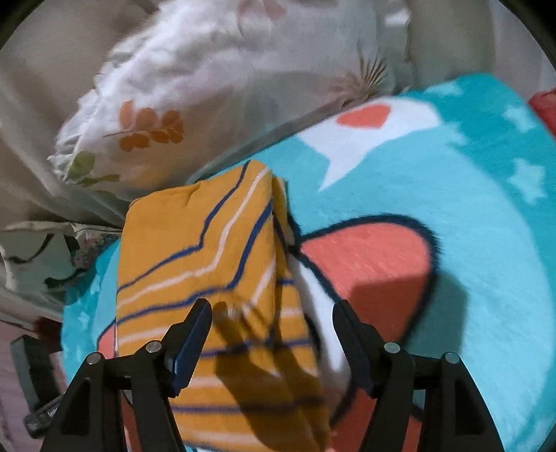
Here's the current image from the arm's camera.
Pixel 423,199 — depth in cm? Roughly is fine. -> 15
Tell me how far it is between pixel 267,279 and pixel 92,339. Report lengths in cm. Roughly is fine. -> 45
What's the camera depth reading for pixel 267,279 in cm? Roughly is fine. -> 14
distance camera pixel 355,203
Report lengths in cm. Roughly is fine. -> 18
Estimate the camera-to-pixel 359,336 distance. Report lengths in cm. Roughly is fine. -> 8
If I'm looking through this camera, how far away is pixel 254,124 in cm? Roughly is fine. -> 22
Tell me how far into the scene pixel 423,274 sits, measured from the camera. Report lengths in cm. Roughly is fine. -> 13
